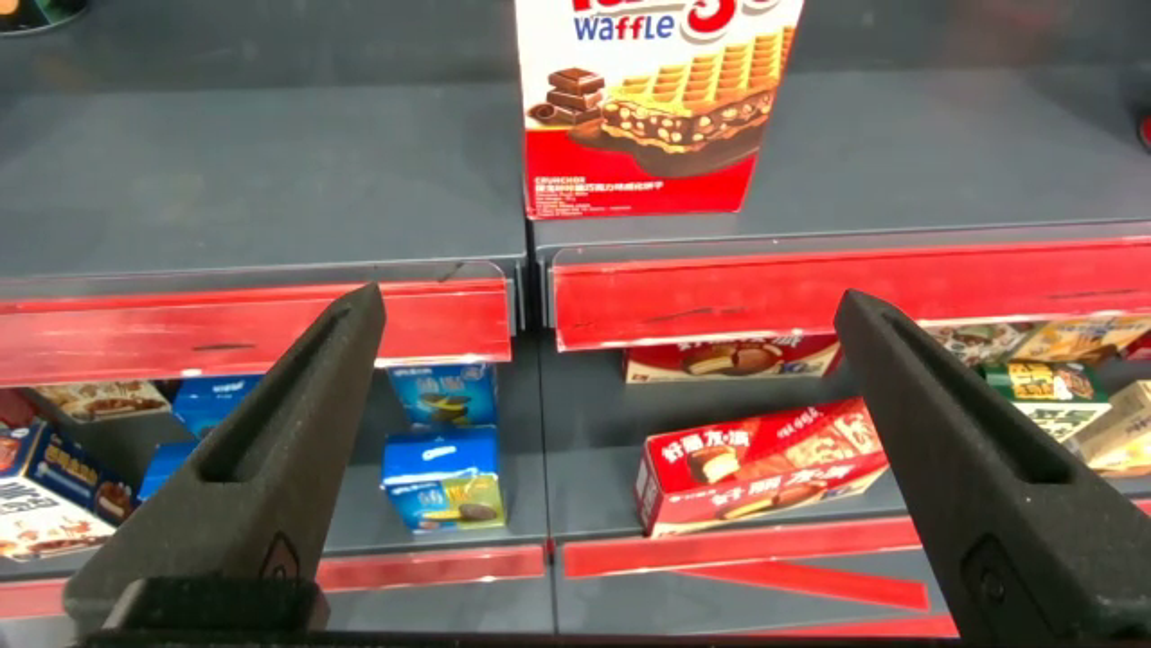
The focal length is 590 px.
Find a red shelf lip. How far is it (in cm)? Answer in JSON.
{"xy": [630, 303], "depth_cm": 25.6}
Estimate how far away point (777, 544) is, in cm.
58.1
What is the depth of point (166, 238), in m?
0.258
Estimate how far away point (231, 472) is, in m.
0.078
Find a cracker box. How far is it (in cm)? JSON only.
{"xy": [650, 72], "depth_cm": 20.6}
